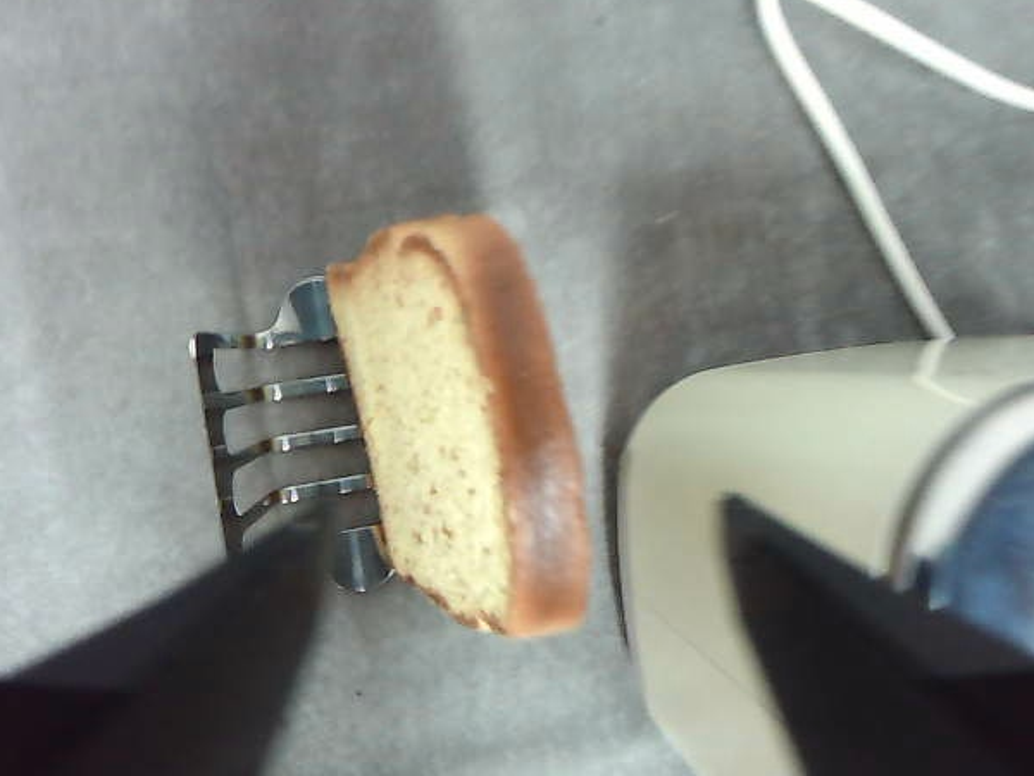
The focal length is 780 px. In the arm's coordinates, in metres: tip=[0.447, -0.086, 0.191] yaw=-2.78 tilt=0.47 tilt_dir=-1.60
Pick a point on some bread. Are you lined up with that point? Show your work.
Bread: pixel (469, 438)
Going straight down, the gripper lands at: (501, 502)
Gap right in the image ≈ -0.005 m
Gap up in the image ≈ 0.014 m
Image right, in the arm's axes = (cos(yaw), sin(yaw)) = (cos(-2.78), sin(-2.78)) = (-0.935, -0.354)
Image up, in the arm's axes = (-sin(yaw), cos(yaw)) = (0.354, -0.935)
Move = gap right · image right + gap up · image up = -0.005 · (-0.935, -0.354) + 0.014 · (0.354, -0.935) = (0.010, -0.011) m
Goal = tip + move = (0.447, -0.086) + (0.010, -0.011) = (0.457, -0.097) m
Distance to move = √(0.010² + (-0.011)²) = 0.015 m
Lined up (within 0.02 m)? 0.015 < 0.02, so yes
